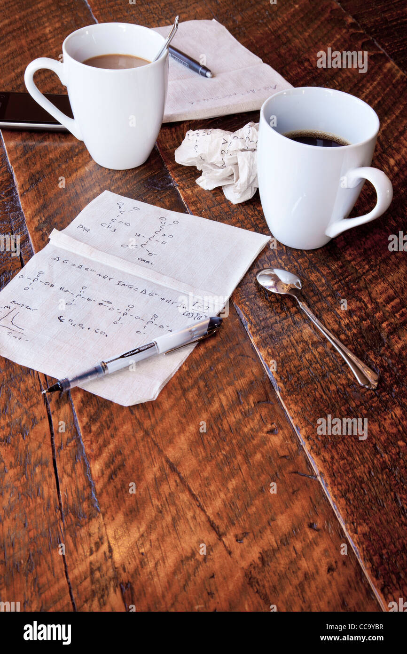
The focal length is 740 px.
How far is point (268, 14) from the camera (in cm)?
81.5
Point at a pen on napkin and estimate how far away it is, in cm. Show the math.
Position in the image: (141, 352)
Edges: (43, 393), (221, 321)
Span in pixels = sqrt((221 - 43)^2 + (393 - 321)^2) = 192 px
Physical span: about 12.9 cm
Distance = focal length * physical span / span in pixels = 740 * 12.9 / 192 = 49.7 cm
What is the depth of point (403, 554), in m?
0.427
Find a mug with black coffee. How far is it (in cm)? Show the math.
Position in the image: (316, 164)
Edges: (312, 248), (320, 87)
Span in pixels = sqrt((320 - 312)^2 + (248 - 87)^2) = 161 px
Physical span: about 11.7 cm
Distance = focal length * physical span / span in pixels = 740 * 11.7 / 161 = 53.8 cm
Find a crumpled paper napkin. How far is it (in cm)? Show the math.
Position in the image: (223, 159)
Edges: (185, 137), (258, 184)
Span in pixels = sqrt((258 - 185)^2 + (184 - 137)^2) = 87 px
Physical span: about 7.2 cm
Distance = focal length * physical span / span in pixels = 740 * 7.2 / 87 = 61.2 cm
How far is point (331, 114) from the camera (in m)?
0.559
